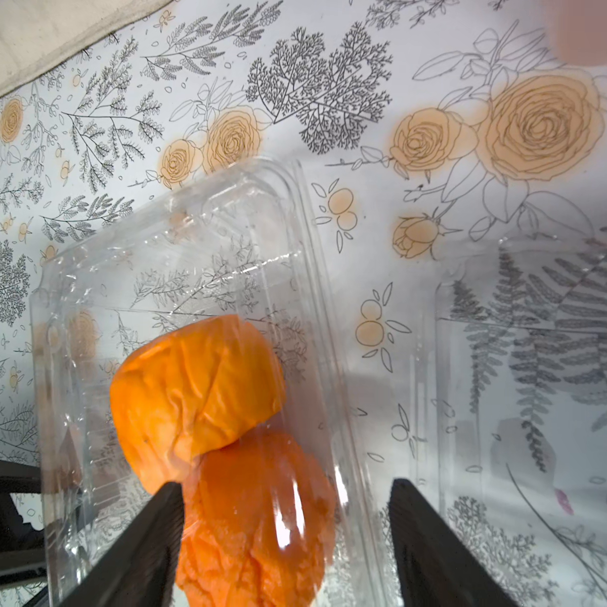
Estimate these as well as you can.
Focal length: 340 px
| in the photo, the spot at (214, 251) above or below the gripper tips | above |
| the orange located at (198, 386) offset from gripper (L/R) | 3 cm to the left |
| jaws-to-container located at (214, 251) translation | 4 cm to the left; 3 cm up; 13 cm forward |
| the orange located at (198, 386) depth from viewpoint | 13 cm |
